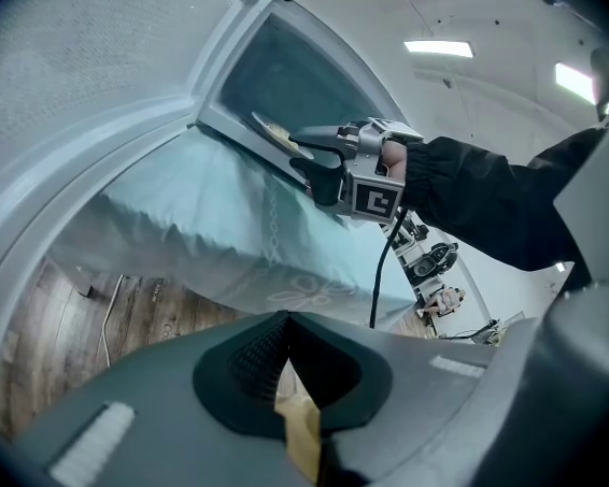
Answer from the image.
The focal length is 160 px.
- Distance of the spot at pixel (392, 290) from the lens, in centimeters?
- Looks like 49.7 centimeters.
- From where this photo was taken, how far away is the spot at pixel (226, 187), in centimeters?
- Its depth is about 24.4 centimeters.
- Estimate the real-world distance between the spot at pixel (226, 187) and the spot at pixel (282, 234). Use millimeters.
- Straight line: 127 millimeters.
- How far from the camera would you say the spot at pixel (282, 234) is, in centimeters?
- Its depth is about 28.2 centimeters.
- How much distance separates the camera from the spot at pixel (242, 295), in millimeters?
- 309 millimeters, roughly.
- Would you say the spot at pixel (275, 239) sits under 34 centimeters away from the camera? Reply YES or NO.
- YES
